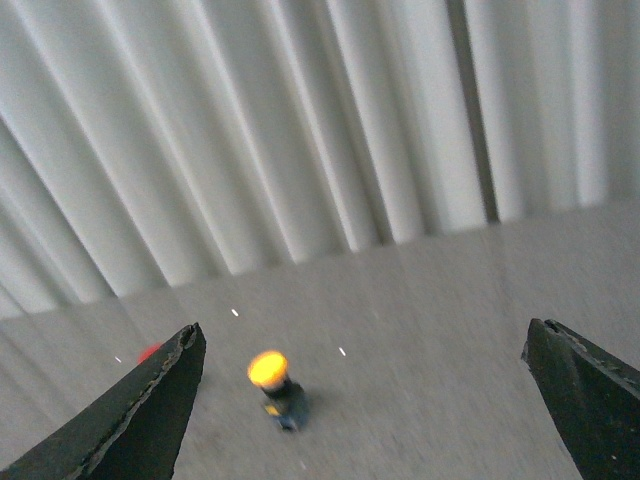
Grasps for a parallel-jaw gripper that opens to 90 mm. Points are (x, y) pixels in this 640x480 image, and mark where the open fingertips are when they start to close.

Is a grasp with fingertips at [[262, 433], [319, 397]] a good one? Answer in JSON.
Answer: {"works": false, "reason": "misses"}

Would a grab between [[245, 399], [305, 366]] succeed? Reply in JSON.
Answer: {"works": true}

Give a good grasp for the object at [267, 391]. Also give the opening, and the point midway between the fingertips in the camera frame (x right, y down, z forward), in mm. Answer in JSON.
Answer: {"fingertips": [[251, 405], [304, 374]], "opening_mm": 59, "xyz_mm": [-42, 143, 391]}

